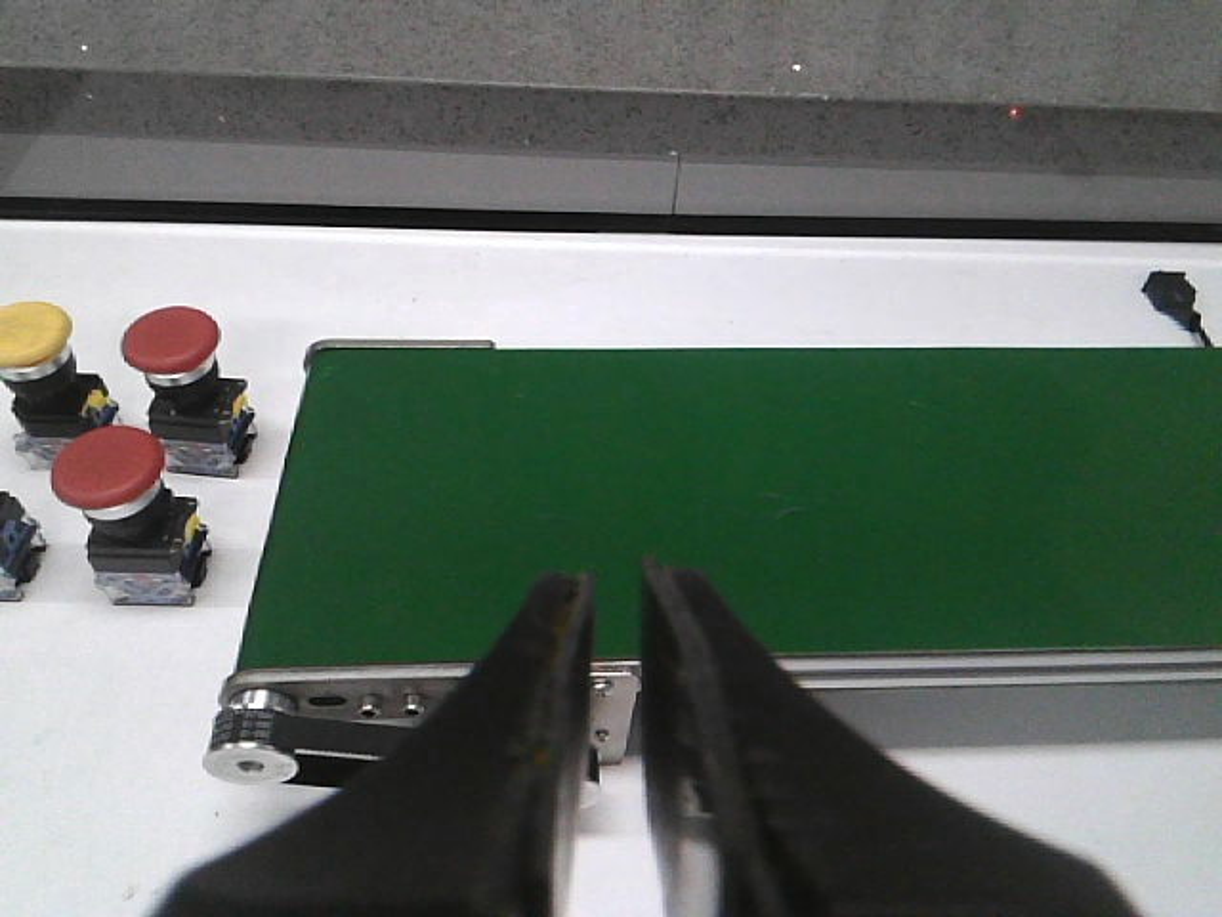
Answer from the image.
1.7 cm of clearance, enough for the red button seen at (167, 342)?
no
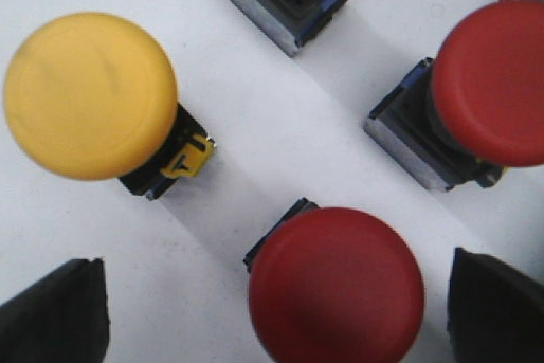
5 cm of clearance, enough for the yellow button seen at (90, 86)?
yes
